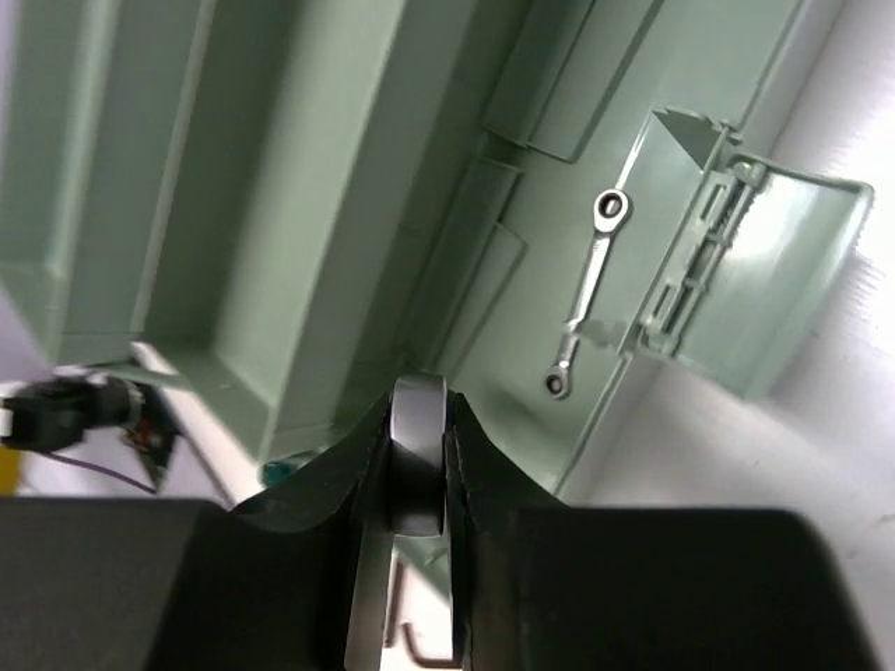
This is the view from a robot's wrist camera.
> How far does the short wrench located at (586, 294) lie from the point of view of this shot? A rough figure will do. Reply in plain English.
Somewhere near 353mm.
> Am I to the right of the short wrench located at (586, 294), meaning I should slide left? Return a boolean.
False
